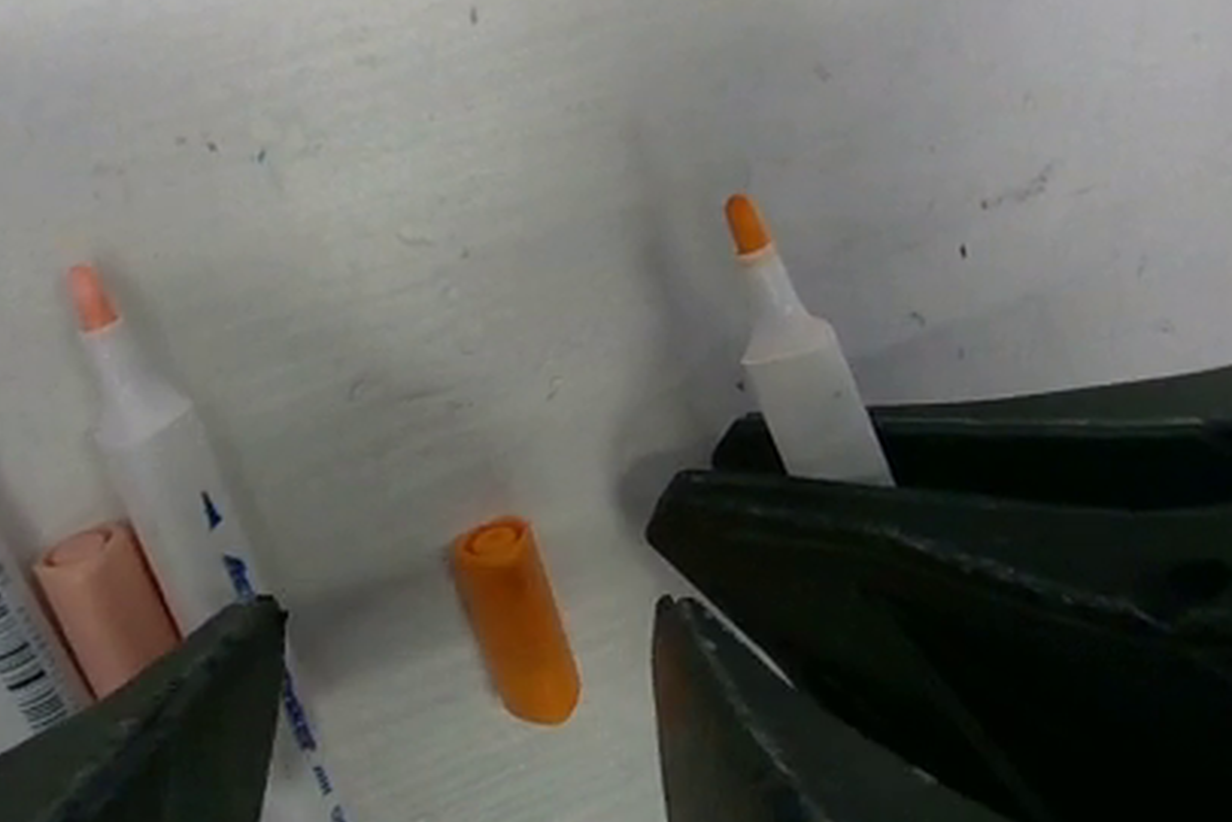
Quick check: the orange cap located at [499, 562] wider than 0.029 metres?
no
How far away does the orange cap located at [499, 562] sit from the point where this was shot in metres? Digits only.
0.173
